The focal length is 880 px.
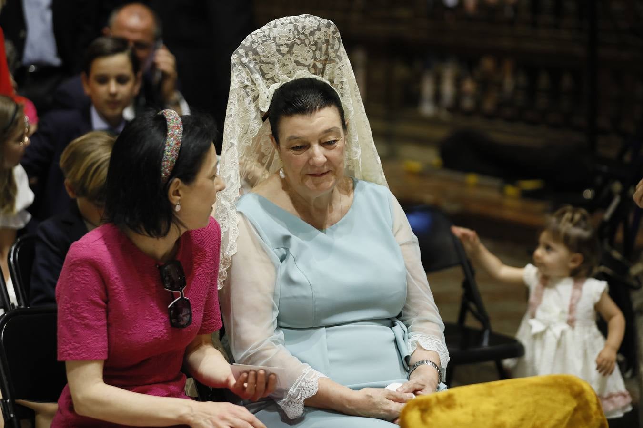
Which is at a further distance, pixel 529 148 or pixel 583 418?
pixel 529 148

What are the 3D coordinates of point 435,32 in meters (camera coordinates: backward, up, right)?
(-9.10, 1.89, 1.19)

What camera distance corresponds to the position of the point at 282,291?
9.02ft

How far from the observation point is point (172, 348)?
2.41 metres

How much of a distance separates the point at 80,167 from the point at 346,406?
1312 millimetres

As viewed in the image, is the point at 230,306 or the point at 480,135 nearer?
the point at 230,306

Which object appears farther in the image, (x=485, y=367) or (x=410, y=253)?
(x=485, y=367)

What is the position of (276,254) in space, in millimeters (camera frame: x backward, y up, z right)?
(-2791, -128, -142)

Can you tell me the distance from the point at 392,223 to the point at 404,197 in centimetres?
490

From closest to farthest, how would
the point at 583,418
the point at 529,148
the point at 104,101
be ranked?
1. the point at 583,418
2. the point at 104,101
3. the point at 529,148

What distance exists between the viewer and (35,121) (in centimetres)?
433

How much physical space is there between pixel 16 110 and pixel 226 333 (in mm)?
1258

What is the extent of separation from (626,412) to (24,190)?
2765 mm

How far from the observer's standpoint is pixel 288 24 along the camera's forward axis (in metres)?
2.88

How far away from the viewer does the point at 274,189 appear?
293 centimetres

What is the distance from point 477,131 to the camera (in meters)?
8.34

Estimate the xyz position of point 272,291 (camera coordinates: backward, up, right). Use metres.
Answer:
(-2.72, -0.24, -0.15)

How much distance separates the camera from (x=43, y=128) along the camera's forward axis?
4.19 metres

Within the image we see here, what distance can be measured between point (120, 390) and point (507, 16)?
7.20 m

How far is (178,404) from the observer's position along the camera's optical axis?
7.55ft

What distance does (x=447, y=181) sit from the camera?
843 cm

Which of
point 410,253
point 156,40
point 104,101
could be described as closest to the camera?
point 410,253

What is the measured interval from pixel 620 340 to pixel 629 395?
0.30 meters
